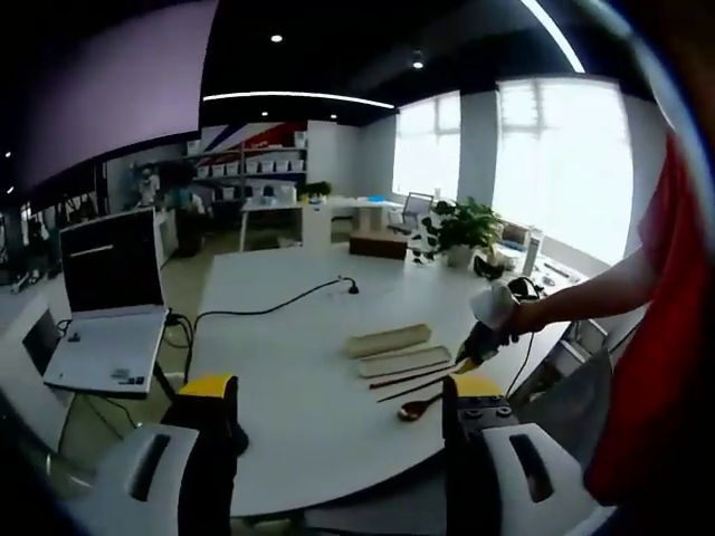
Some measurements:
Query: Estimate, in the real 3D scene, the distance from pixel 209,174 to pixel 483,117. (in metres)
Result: Around 5.83 m.
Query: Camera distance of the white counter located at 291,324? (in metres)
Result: Roughly 0.65 m from the viewpoint.
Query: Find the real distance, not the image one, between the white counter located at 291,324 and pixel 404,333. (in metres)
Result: Around 0.32 m.
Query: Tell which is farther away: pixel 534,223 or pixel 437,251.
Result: It would be pixel 534,223.
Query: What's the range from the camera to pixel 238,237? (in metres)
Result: 4.54 m, roughly.
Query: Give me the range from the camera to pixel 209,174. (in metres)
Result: 4.75 m from the camera.
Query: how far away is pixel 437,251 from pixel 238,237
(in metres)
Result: It comes to 4.47 m.
